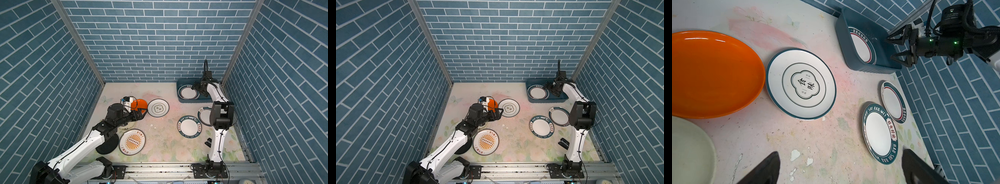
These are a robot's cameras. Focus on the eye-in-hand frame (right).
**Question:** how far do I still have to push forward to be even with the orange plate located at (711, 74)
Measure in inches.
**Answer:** I'd say 5.7 inches.

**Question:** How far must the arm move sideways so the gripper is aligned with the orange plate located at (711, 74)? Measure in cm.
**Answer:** Approximately 22.4 centimetres to the left.

